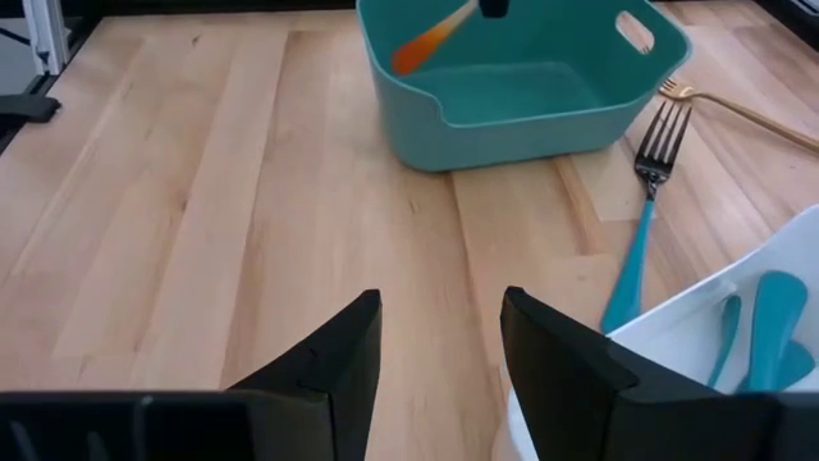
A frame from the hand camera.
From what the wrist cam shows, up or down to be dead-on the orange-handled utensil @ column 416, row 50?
up
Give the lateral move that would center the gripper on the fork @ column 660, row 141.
7.4 inches to the right
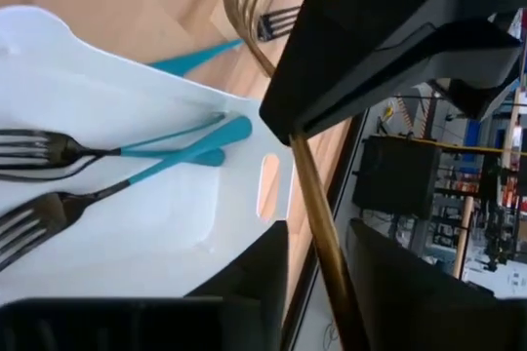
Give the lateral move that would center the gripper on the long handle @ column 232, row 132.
2.3 inches to the left
